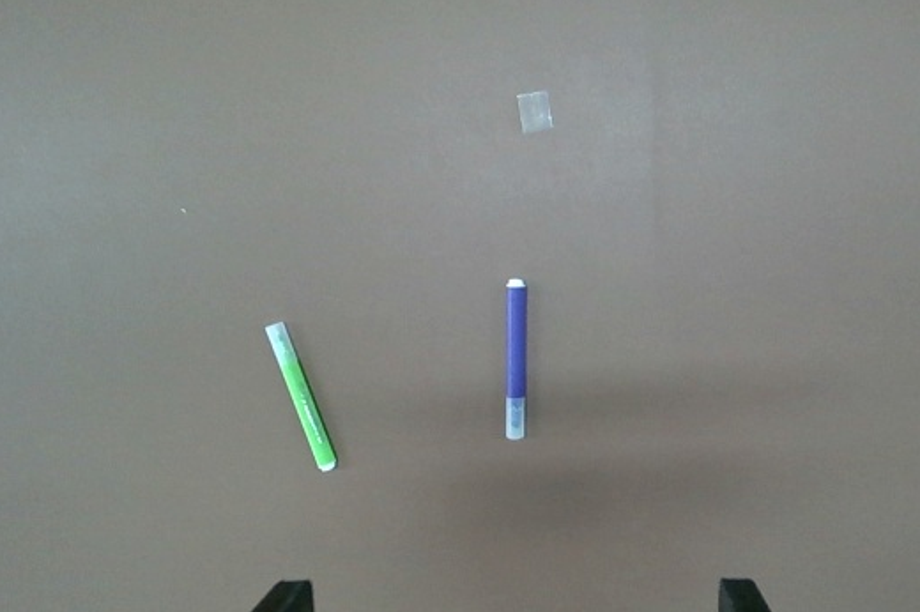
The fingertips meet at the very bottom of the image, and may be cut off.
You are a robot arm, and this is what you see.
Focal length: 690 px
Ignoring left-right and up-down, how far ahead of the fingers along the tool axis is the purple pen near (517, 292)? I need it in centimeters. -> 39.6
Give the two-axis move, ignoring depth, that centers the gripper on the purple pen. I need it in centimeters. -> left: 2.5, up: 6.3
